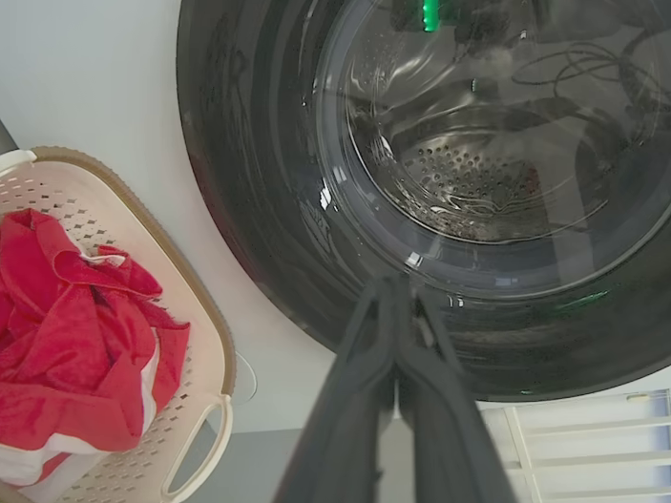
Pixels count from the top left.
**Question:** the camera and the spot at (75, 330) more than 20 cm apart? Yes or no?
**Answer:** Yes

